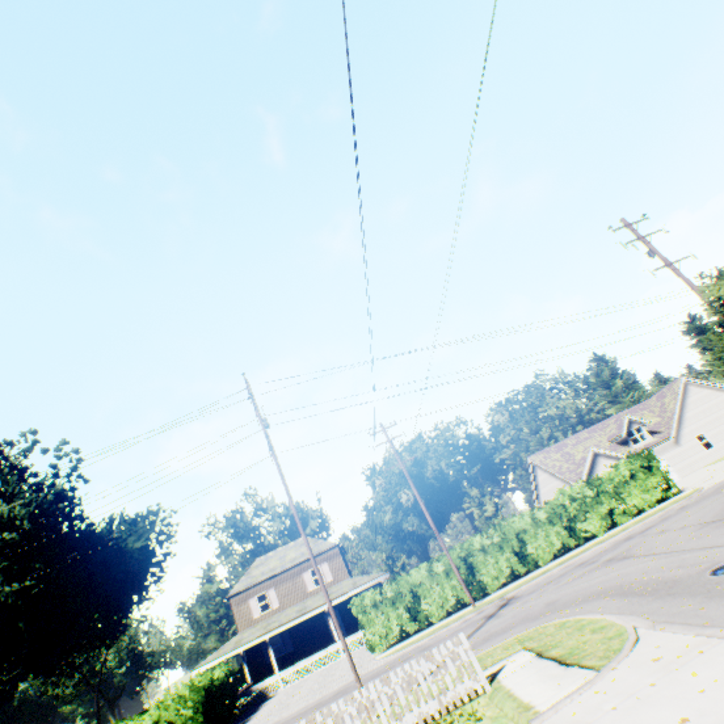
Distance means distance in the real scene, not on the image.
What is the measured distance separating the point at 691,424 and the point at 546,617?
36173 millimetres

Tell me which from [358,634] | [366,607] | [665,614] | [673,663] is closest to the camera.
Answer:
[673,663]

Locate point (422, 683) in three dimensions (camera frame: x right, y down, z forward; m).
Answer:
(1.45, 7.73, 9.65)

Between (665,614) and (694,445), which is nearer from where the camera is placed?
(665,614)

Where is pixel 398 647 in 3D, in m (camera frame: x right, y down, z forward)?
(1.93, 15.55, 21.95)

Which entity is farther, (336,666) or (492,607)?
(336,666)

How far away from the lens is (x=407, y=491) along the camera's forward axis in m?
70.1

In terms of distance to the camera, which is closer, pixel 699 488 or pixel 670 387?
pixel 699 488

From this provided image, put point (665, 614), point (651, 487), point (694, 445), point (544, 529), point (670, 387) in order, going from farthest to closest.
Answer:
point (670, 387) > point (694, 445) > point (651, 487) > point (544, 529) > point (665, 614)

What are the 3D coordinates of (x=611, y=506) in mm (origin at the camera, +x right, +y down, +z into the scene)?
(15821, 9348, 26438)

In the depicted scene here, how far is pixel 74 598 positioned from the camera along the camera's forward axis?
149 feet

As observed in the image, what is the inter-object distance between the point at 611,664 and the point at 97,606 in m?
63.4

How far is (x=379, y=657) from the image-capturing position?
2153 centimetres

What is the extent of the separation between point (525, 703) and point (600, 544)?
58.6 ft

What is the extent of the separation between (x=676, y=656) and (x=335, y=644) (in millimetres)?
30823

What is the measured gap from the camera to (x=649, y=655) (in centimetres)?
738

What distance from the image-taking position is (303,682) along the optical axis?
91.4 feet

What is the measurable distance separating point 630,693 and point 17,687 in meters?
75.3

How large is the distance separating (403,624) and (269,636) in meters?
16.1

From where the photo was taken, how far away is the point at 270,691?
32.3 m

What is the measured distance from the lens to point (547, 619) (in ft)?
43.1

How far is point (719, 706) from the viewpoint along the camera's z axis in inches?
201

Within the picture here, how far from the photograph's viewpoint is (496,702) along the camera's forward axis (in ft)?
28.4
